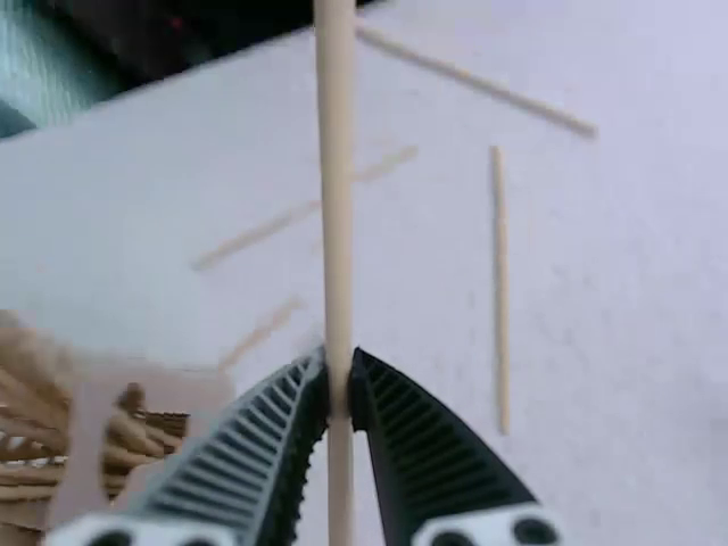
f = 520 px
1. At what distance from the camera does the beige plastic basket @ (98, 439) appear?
19.4cm
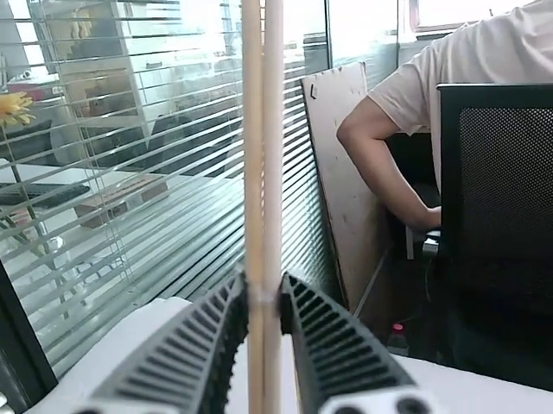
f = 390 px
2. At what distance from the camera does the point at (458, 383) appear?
36.8cm
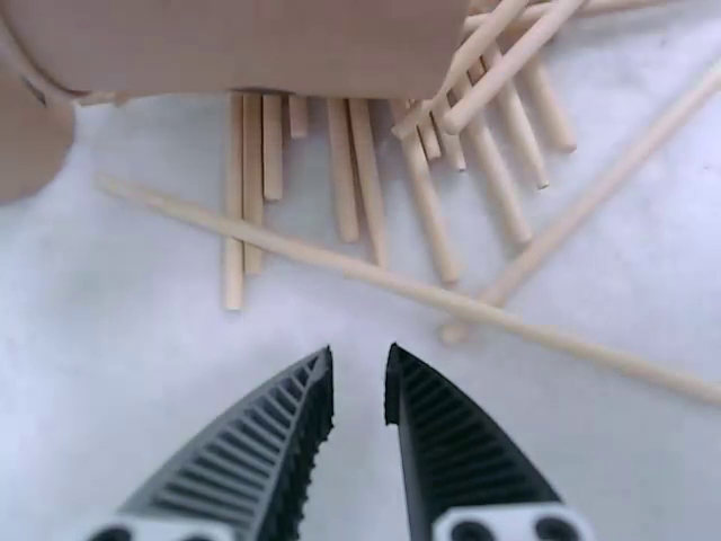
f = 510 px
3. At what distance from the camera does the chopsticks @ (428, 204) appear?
17.7cm
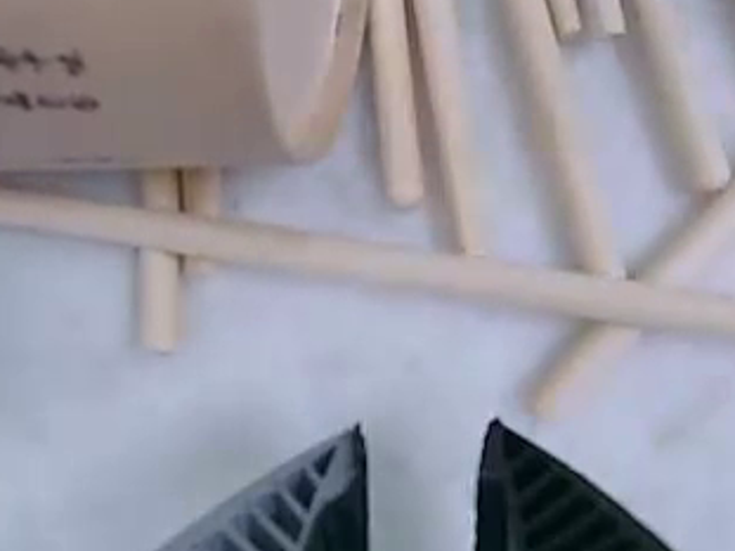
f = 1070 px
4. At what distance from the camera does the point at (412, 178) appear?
17.7cm
